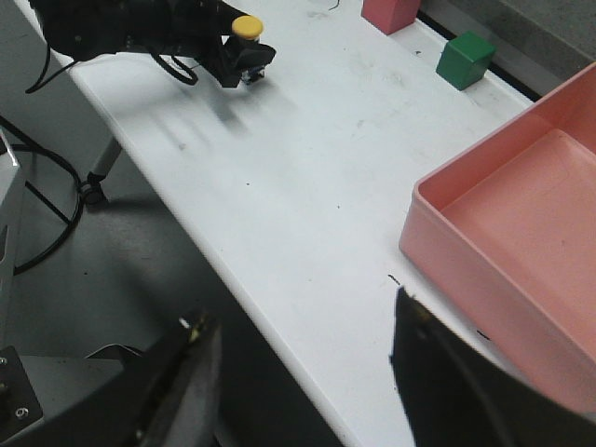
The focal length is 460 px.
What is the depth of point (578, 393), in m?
0.367
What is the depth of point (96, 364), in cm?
82.5
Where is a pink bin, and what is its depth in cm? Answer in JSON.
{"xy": [499, 230], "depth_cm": 50.0}
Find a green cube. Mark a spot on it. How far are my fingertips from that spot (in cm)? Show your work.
Where the fingertips would meet: pixel (307, 338), depth ≈ 11.7 cm
Green cube: pixel (468, 53), depth ≈ 59.0 cm
Ahead = object depth - fingertip depth = 59.0 - 11.7 = 47.3 cm
Right of the fingertips ≈ 21.9 cm
Down from the fingertips ≈ -23.5 cm
Straight-line distance = √(ahead² + right² + down²) = √(47.3² + 21.9² + (-23.5)²) = 57.2 cm
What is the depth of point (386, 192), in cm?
52.7
